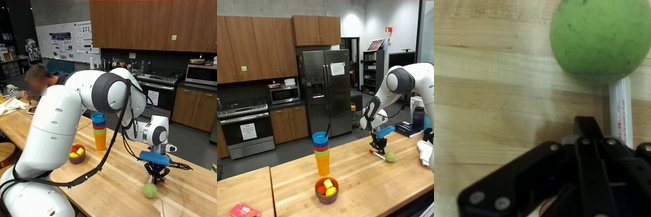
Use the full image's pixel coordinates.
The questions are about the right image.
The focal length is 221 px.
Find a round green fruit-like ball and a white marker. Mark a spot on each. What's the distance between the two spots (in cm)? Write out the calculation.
Round green fruit-like ball: at (602, 36), depth ~ 11.6 cm
White marker: at (621, 112), depth ~ 16.0 cm
Gap across the image ~ 4.7 cm
Depth gap = 16.0 - 11.6 = 4.4 cm
Distance = sqrt(gap across the image**2 + depth gap**2) = sqrt(4.7**2 + 4.4**2) = 6.4 cm
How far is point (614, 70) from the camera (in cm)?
13.0
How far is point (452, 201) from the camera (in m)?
0.198
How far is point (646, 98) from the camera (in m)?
0.174
